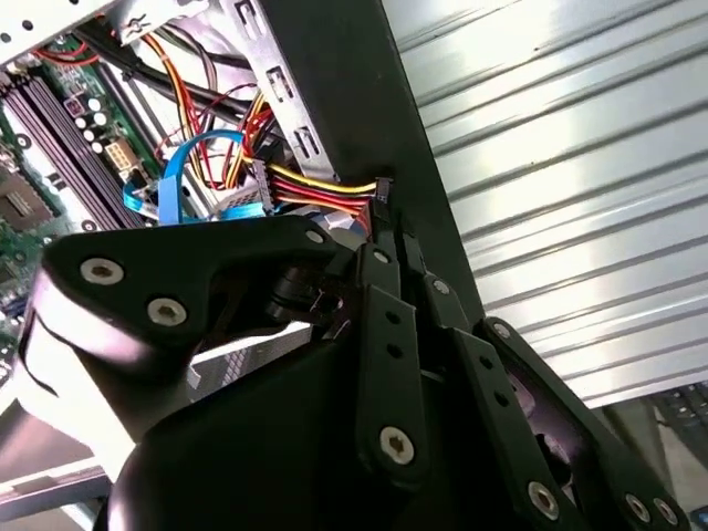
distance point (141, 241) and point (333, 245)
Options: 2.0 inches | 1.0 inches | 8.3 inches | 4.0 inches

2.0 inches

Tell me the distance between point (419, 467) and point (176, 294).
Options: 1.9 inches | 1.2 inches

1.9 inches

Compared with point (417, 257), is point (141, 241) farther from the camera?
Options: No | Yes

No

Camera distance of point (667, 410)?
Options: 36.3 inches | 22.6 inches | 58.3 inches

22.6 inches

